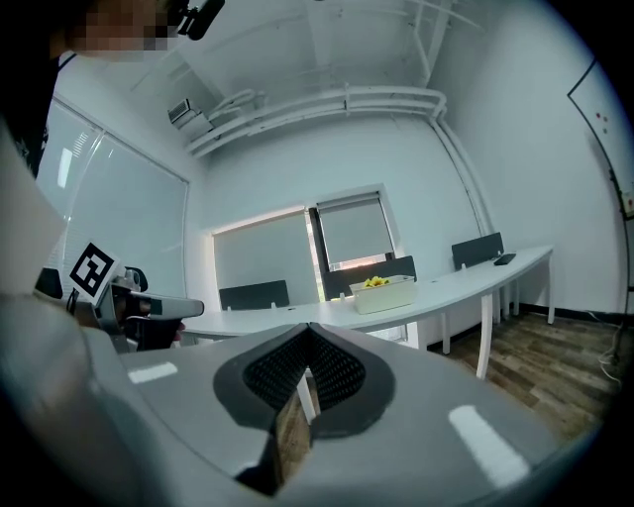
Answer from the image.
- the point at (441, 260) to the basket at (381, 294) straight line: 3 feet.
- distance from camera to the point at (198, 223): 5 feet.
- depth reading for the point at (196, 198): 5 feet.
